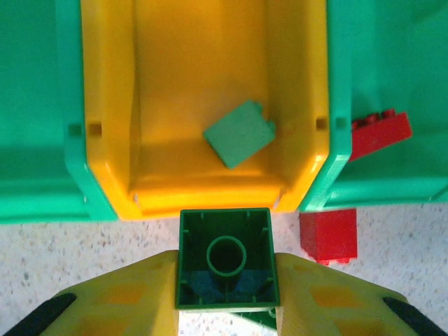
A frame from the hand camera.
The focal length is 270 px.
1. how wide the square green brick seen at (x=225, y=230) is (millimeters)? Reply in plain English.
The square green brick seen at (x=225, y=230) is roughly 30 millimeters across.
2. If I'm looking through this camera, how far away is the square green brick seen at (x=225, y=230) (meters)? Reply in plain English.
The distance between the lens and the square green brick seen at (x=225, y=230) is 0.104 meters.
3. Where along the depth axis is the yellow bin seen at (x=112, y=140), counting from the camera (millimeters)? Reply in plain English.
The camera sees the yellow bin seen at (x=112, y=140) at a depth of 139 millimeters.
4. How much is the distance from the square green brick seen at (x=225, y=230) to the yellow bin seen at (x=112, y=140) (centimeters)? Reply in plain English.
distance from the square green brick seen at (x=225, y=230) to the yellow bin seen at (x=112, y=140) is roughly 7.8 centimeters
